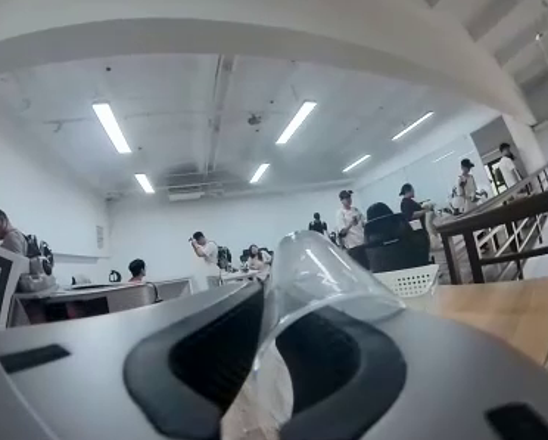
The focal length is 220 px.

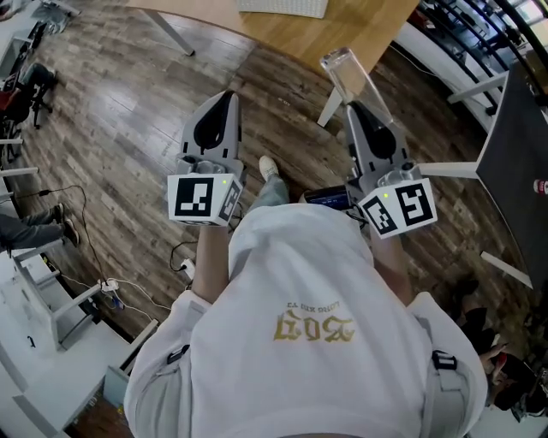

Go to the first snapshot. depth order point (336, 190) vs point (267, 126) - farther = point (336, 190)
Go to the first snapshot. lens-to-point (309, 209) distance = 6.51 m
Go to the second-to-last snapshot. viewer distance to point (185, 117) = 3.23 m
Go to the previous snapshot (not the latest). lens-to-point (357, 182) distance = 6.40 m
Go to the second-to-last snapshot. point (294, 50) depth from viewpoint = 1.03 m
